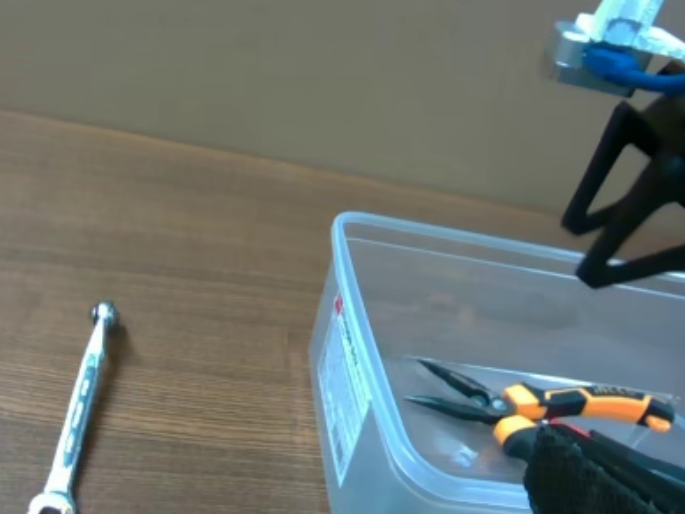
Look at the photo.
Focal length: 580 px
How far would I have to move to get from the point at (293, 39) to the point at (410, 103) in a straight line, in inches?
5.5in
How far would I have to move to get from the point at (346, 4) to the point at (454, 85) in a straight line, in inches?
5.5in
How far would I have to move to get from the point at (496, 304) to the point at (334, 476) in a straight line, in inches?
6.5in
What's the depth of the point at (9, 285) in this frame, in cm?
33.8cm
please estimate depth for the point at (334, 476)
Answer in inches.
11.1in
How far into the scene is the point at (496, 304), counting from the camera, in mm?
386mm
